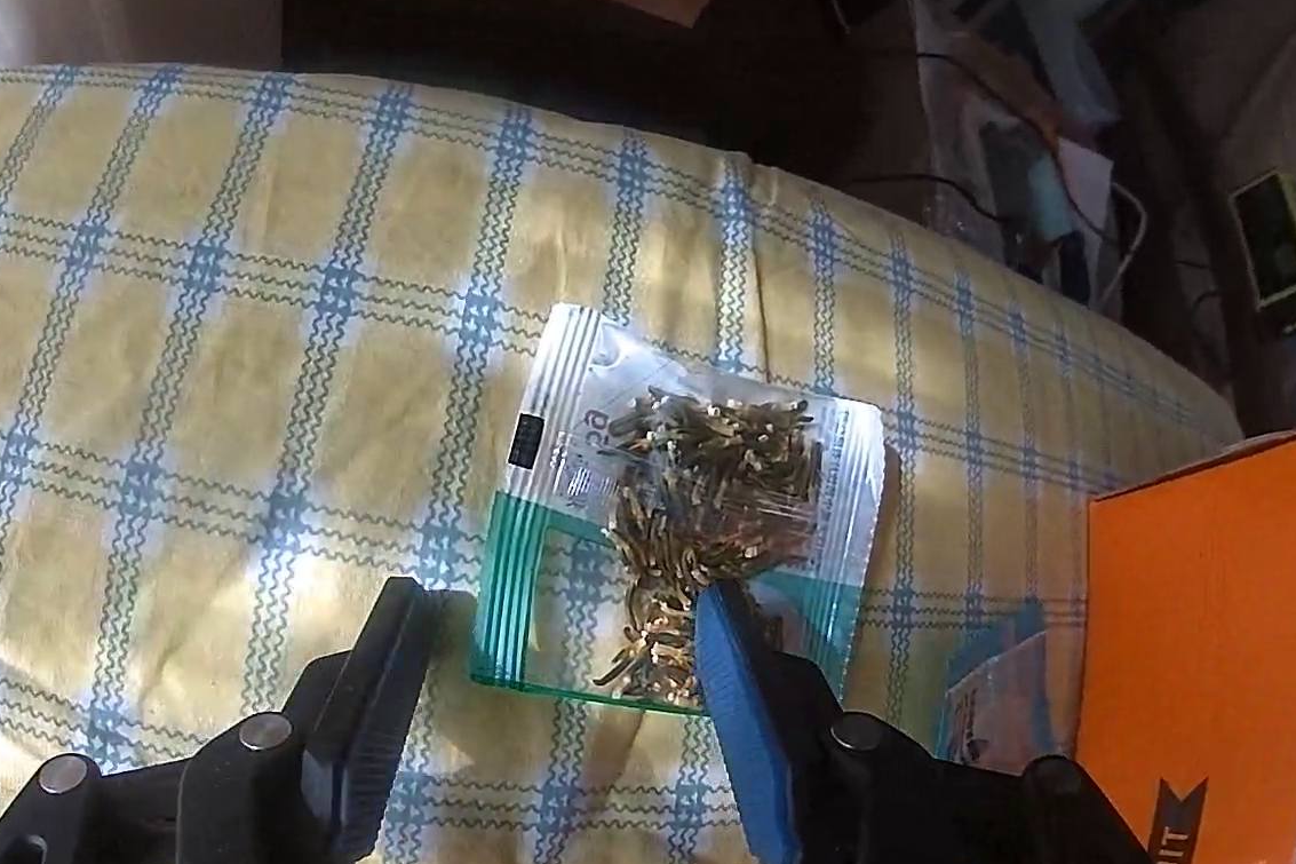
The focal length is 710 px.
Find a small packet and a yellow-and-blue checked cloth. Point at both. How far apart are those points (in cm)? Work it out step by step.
Small packet: at (654, 478), depth ~ 14.0 cm
Yellow-and-blue checked cloth: at (190, 365), depth ~ 12.3 cm
Gap in the image plane ~ 9.3 cm
Depth gap = 14.0 - 12.3 = 1.7 cm
Straight-line distance = sqrt(gap in the image plane**2 + depth gap**2) = sqrt(9.3**2 + 1.7**2) = 9.5 cm
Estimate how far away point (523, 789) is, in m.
0.121
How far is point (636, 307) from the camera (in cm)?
15.6
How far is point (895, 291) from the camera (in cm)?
18.5
